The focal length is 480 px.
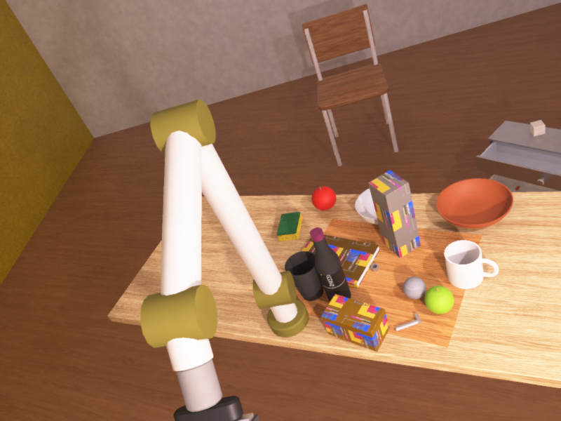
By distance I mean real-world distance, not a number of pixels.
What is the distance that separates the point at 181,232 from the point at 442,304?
2.109 feet

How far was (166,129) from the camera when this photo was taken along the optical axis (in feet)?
2.623

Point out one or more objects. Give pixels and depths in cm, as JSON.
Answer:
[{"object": "ball", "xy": [414, 288], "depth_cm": 113.4}, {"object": "bottle", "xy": [329, 266], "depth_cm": 114.1}, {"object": "bowl", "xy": [475, 203], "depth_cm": 134.3}, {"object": "box", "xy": [395, 212], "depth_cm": 119.2}]

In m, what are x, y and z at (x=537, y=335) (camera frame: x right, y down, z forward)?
(0.532, 0.259, 1.003)

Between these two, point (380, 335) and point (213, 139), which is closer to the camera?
point (213, 139)

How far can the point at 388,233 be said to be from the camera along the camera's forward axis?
126.6 cm

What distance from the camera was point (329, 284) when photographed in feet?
3.864

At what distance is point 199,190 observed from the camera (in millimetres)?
776

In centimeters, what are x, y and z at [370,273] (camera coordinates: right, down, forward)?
(23.7, 16.5, 127.4)

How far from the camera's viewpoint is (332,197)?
1.491 metres

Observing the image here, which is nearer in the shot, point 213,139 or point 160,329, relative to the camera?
point 160,329

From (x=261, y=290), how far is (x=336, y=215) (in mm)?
461

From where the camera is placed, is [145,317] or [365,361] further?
[365,361]

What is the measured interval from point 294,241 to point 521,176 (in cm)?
119.1

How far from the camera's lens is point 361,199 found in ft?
4.743

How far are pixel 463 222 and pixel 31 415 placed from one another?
2.326m

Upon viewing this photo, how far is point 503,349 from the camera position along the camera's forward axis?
3.295 ft

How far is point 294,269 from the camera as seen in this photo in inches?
49.86
